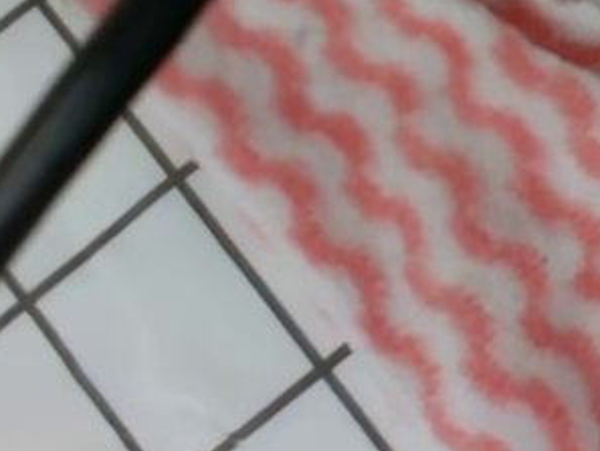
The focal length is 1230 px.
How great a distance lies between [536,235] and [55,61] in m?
0.105

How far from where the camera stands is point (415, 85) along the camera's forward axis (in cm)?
24.0

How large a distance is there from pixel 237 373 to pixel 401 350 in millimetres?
34

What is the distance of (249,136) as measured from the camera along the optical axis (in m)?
0.244

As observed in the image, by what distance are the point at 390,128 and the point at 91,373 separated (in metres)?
0.079

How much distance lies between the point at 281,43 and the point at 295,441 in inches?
3.12

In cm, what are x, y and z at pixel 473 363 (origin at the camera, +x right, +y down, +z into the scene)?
(3.3, 2.6, 23.7)

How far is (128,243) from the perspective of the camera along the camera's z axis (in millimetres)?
253

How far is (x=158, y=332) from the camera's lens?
0.825ft

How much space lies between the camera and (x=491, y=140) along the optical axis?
238 millimetres

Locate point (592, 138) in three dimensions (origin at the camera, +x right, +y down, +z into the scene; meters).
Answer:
(0.057, -0.017, 0.235)

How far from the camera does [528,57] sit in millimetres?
236

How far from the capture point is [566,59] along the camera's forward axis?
237 mm

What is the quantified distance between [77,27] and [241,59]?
0.037 m

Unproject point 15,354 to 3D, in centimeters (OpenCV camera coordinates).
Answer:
(-5.8, 2.6, 25.6)

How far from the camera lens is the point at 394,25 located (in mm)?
240

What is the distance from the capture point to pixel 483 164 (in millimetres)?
238

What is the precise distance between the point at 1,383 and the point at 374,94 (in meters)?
0.097
